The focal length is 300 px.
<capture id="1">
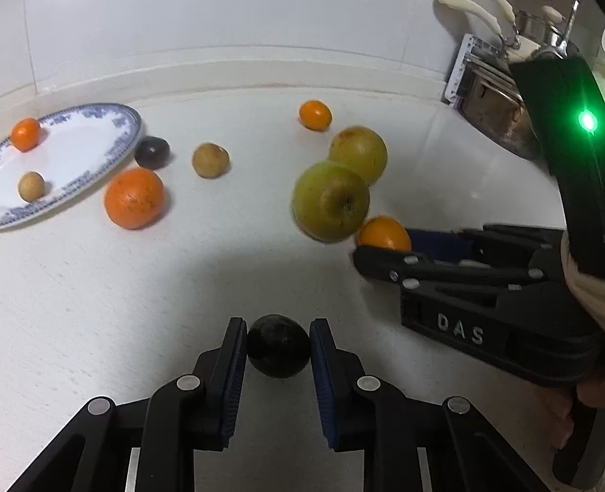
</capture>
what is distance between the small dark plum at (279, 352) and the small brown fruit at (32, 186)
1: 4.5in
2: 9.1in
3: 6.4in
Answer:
2
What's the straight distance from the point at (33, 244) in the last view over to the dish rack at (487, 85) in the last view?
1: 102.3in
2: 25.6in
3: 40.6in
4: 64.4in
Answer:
2
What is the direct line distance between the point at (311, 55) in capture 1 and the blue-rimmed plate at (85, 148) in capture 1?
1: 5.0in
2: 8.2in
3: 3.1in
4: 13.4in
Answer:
4
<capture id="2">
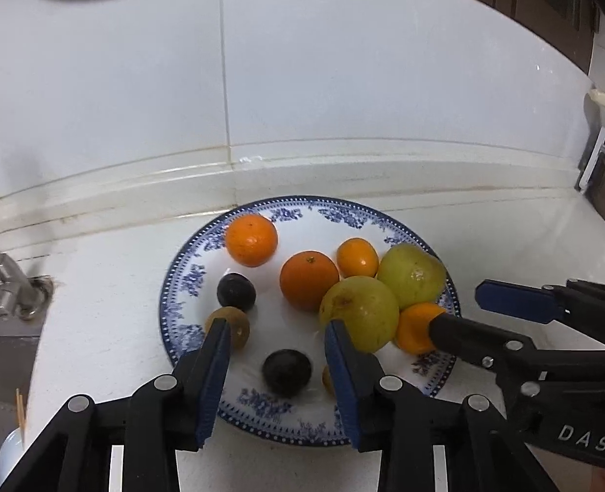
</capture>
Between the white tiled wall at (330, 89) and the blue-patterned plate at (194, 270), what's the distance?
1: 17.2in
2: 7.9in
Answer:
2
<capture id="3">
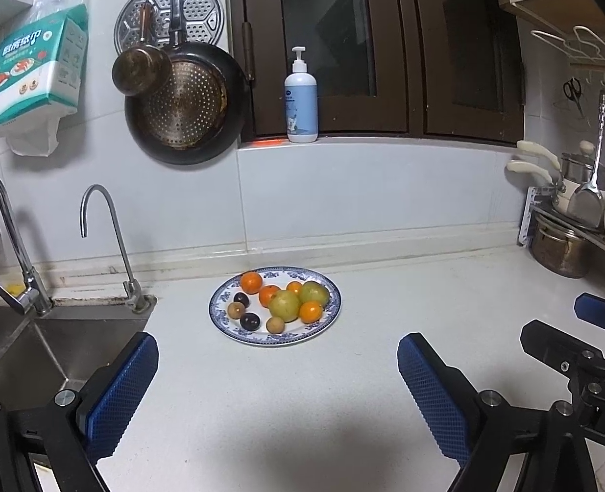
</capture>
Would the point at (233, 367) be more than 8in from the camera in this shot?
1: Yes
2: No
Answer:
1
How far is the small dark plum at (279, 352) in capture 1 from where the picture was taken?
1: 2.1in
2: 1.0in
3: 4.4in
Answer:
3
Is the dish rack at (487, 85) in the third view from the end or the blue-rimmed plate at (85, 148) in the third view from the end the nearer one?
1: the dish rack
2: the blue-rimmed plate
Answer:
2
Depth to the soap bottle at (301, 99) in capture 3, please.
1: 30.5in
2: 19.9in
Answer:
2
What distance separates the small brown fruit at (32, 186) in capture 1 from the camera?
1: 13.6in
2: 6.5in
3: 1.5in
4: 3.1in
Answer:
2
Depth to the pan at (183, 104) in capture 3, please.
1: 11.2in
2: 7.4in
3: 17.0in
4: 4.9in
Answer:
3
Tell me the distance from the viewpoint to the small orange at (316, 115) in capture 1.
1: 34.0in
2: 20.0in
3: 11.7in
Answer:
3
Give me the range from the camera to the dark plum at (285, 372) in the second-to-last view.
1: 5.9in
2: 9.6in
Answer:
1
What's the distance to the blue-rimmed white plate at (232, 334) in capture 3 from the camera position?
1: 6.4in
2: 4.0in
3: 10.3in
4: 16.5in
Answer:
4
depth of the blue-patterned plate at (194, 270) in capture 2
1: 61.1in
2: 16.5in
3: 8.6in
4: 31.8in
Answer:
3
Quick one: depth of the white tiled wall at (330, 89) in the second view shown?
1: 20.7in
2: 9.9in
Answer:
2
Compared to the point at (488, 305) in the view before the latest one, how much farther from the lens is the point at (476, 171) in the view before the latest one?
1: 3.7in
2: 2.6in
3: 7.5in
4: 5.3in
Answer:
3
